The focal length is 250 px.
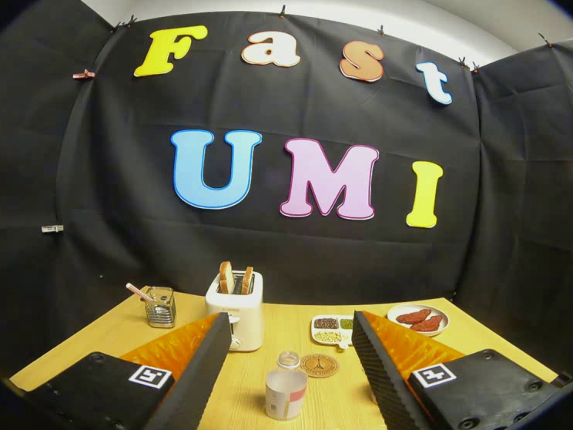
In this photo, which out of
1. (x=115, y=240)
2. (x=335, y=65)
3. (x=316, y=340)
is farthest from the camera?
(x=335, y=65)

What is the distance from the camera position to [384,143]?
0.89 m

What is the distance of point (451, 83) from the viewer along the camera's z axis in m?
0.95

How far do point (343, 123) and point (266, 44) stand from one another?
0.52 metres

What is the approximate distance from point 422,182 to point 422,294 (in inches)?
22.63

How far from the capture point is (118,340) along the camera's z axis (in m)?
0.44

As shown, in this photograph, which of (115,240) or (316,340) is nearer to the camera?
(316,340)

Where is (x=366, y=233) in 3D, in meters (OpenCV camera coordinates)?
(0.290, 0.079, 0.887)

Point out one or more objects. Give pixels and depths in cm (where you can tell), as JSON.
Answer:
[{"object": "coaster", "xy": [320, 364], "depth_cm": 46.1}, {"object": "white toaster", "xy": [236, 314], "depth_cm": 47.5}, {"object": "bench", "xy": [336, 426]}, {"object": "small divided snack tray", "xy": [331, 329], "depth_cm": 61.5}, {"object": "wire holder", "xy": [161, 307]}, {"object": "cup", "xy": [285, 391], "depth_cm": 26.1}]

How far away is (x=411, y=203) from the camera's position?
0.92 meters

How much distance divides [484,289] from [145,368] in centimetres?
131.9

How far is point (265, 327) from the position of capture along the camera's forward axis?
2.096 feet

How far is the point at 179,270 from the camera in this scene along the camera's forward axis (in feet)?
2.66

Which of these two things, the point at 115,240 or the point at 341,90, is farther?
the point at 341,90

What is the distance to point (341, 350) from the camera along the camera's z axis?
0.52 m

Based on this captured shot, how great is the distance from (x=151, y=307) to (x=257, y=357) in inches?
11.84

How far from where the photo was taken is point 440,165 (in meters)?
0.93

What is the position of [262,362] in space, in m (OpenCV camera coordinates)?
(-0.058, 0.375, 0.469)
